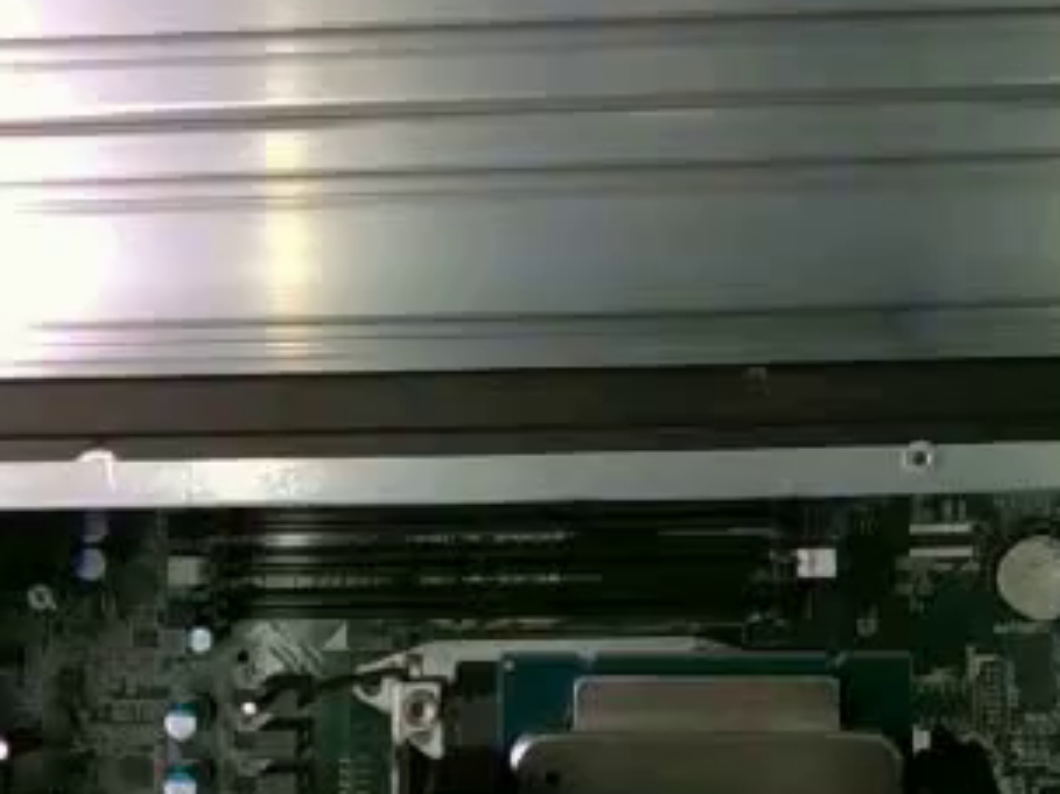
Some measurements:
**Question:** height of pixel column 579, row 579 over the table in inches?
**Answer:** It's 1.2 inches up.

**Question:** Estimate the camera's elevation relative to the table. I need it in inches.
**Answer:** The camera is at 14.7 inches.

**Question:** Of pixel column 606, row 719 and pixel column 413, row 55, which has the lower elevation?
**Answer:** Pixel column 413, row 55 is lower.

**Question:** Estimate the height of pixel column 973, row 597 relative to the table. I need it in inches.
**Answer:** It's 1.1 inches up.

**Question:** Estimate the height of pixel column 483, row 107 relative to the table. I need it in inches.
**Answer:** Its height is 0.0 inches.

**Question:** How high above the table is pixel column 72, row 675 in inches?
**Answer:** It's 1.2 inches up.

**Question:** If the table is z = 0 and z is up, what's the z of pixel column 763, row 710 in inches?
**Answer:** It's 8.4 inches up.

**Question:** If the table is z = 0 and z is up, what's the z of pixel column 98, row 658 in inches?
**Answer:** Its height is 1.2 inches.

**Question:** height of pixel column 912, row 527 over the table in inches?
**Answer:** It's 1.1 inches up.

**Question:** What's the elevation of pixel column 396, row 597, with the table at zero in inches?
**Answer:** Its height is 1.2 inches.

